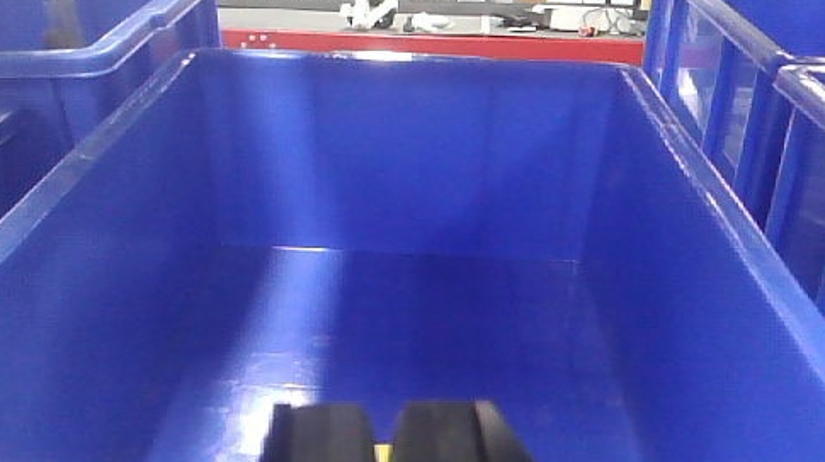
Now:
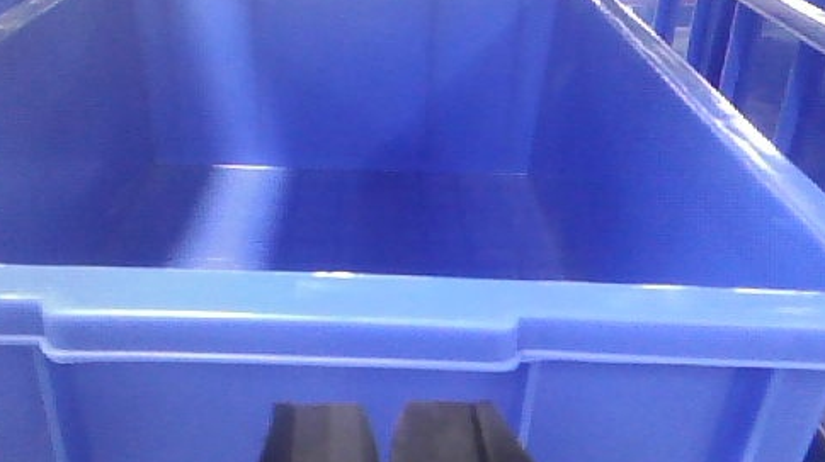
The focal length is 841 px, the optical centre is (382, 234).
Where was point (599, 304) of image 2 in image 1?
out of view
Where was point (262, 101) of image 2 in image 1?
[322, 188]
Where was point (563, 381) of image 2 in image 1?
out of view
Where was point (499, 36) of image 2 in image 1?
[554, 130]
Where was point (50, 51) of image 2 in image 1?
[126, 169]
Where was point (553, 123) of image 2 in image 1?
[607, 221]
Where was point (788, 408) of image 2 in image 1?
out of view
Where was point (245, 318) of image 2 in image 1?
out of view
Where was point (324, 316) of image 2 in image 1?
out of view
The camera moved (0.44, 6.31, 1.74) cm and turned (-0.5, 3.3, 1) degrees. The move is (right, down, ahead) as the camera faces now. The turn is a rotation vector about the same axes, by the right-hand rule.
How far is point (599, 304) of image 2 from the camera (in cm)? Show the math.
In image 1: out of view, so can't triangulate
Depth ≈ 22.7 cm
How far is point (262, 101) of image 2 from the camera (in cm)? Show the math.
In image 1: (322, 188)
Lens distortion: small
With the camera's turn undone = (322, 188) rotated by (0.5, -3.3, -1) degrees = (272, 182)
Shift in y = 182 − 101 = 81 px
Pixels from centre = 182 − 234 = -52 px
Depth = (focal length × move down − pixels from centre × move ahead) / shift = (841 × 6.31 − (-52) × 1.74) / 81 = (5306.71 − (-90.48)) / 81 = 5397.19 / 81 = 66.6 cm
